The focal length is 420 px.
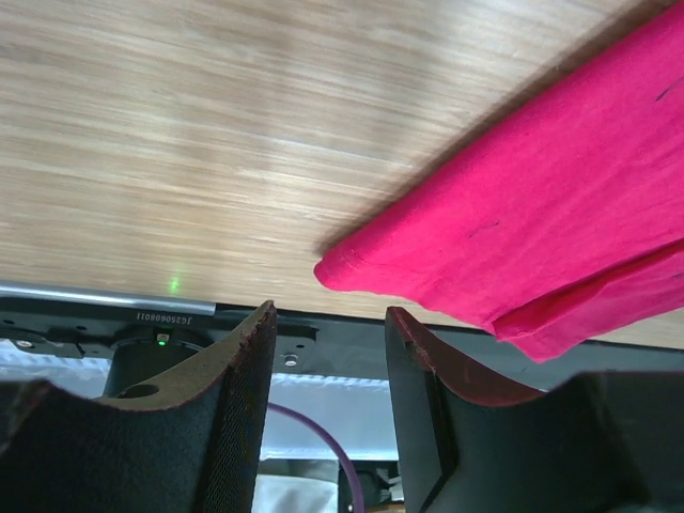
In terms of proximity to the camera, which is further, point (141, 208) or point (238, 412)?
point (141, 208)

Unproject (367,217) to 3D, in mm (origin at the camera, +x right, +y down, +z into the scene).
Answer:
(11, -19, 197)

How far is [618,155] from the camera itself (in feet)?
0.536

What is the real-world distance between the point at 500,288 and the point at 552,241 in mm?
44

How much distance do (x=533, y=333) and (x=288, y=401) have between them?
0.874 ft

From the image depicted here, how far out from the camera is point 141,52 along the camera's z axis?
0.127 m

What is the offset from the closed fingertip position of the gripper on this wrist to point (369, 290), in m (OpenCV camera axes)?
(0.017, -0.002, 0.072)

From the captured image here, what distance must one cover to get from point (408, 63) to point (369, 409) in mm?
407

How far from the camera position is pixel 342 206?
0.190m

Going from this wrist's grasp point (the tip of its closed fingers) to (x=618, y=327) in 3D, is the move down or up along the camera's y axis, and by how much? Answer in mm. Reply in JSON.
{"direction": "down", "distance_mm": 29}

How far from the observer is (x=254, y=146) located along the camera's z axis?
15.9 cm

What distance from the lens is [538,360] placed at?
1.062 feet

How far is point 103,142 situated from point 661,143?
212 mm

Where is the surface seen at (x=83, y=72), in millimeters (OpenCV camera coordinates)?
(-82, -59, 132)

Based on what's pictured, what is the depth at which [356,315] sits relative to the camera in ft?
0.933

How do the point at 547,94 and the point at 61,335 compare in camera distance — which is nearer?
the point at 547,94

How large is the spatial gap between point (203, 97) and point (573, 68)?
0.402 ft

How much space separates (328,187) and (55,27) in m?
0.104

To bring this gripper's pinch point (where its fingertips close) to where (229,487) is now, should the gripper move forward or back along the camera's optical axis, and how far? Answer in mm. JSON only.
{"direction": "back", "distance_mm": 71}

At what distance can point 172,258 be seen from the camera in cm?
22.1

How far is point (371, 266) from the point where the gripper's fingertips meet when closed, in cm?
5.7

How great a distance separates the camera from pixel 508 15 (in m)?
0.120

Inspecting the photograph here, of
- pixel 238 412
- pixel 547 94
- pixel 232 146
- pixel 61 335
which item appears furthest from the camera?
pixel 61 335

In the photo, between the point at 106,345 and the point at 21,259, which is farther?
the point at 106,345

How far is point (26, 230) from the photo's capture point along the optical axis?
197 millimetres

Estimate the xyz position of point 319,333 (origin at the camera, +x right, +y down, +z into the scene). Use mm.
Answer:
(-17, 54, 300)

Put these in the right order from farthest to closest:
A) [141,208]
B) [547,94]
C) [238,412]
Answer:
[141,208] > [547,94] > [238,412]
